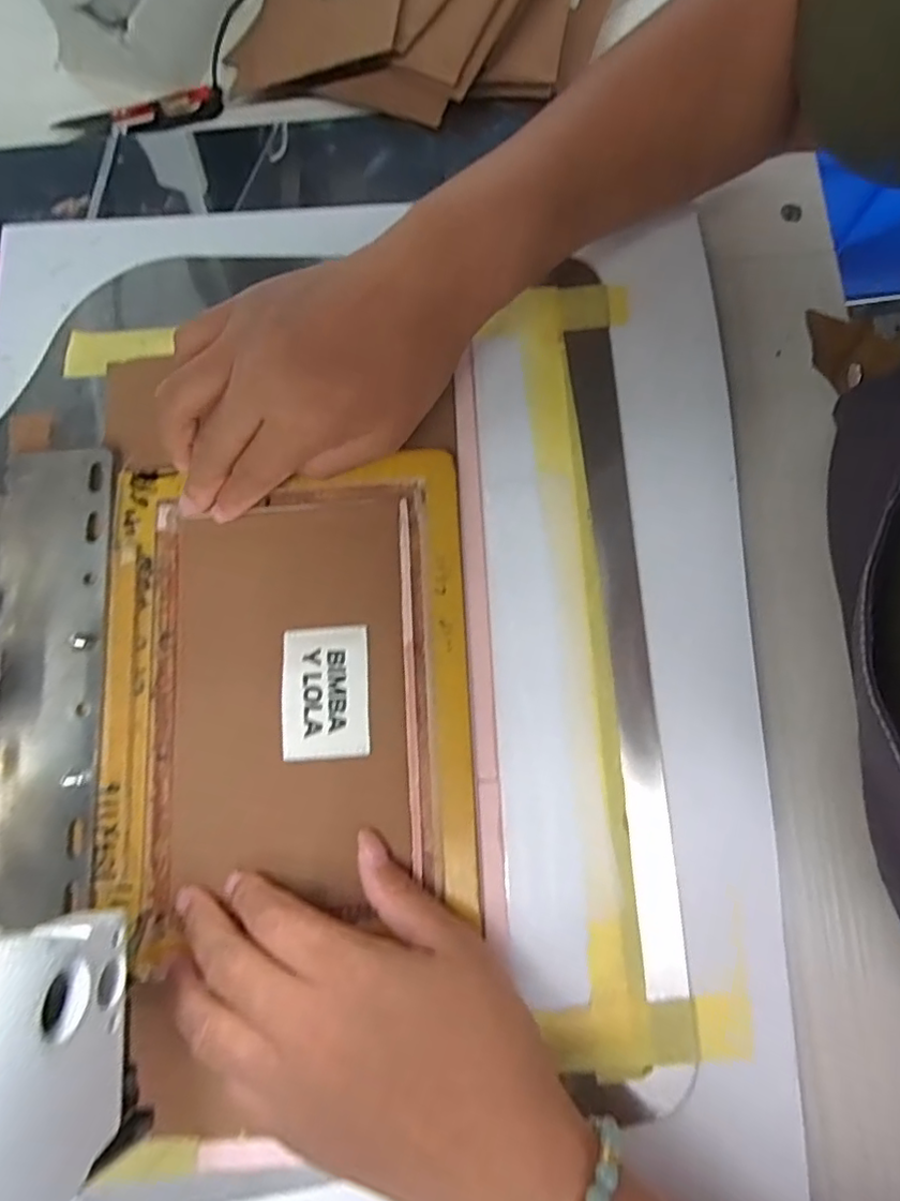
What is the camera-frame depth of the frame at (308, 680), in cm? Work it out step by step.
Opposite edges: (154, 474), (154, 976)
True size across the line of sight: about 23.4 cm
Size in the image = 976 - 474 = 502 px
Focal length: about 610 px
Distance from the camera = focal length * true size / size in the image = 610 * 23.4 / 502 = 28.4 cm
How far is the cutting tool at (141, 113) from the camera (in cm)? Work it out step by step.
Opposite edges: (56, 130), (222, 89)
True size across the line of sight: about 10.5 cm
Size in the image = sqrt((222 - 56)^2 + (130 - 89)^2) = 171 px
Distance from the camera = focal length * true size / size in the image = 610 * 10.5 / 171 = 37.5 cm
